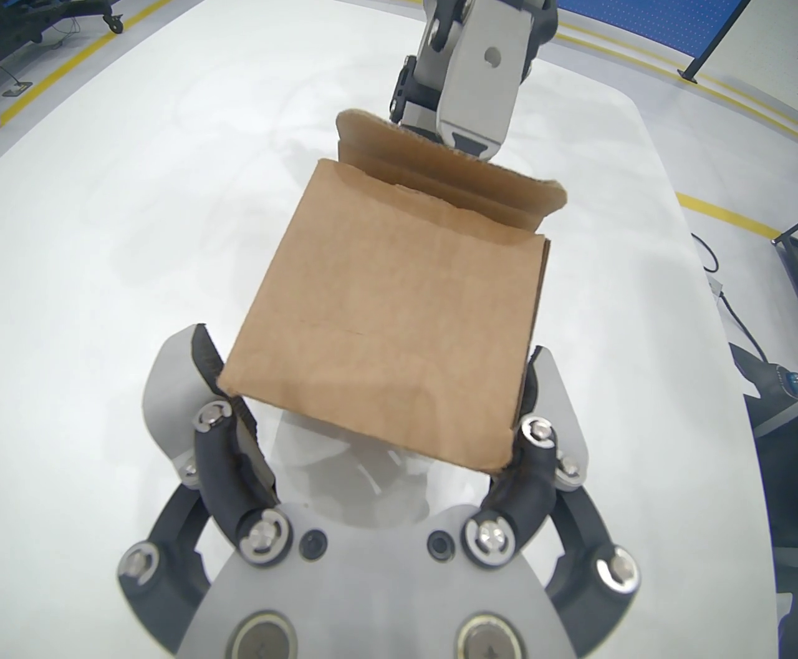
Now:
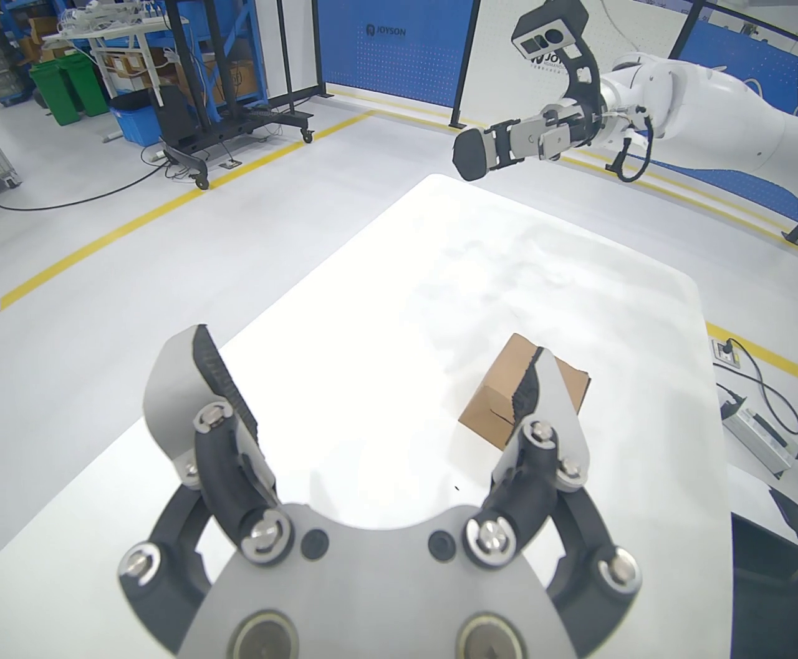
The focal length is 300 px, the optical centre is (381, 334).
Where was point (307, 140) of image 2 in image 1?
[115, 29]
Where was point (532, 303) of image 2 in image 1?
hidden
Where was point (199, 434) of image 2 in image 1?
on the gripper
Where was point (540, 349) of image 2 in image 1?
moved
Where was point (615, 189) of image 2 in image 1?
hidden
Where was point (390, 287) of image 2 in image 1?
[120, 179]
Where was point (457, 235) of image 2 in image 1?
[269, 64]
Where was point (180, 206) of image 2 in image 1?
out of view
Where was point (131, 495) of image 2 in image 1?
out of view
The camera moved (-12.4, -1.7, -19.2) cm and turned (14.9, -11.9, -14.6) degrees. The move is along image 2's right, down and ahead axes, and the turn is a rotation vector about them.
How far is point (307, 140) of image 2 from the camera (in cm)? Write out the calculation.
Same point in image 1: (115, 29)
Lens distortion: too large to triangulate
Depth ≈ 228.8 cm
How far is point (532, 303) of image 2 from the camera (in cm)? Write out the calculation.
Same point in image 1: hidden, so can't triangulate
Depth ≈ 45.5 cm
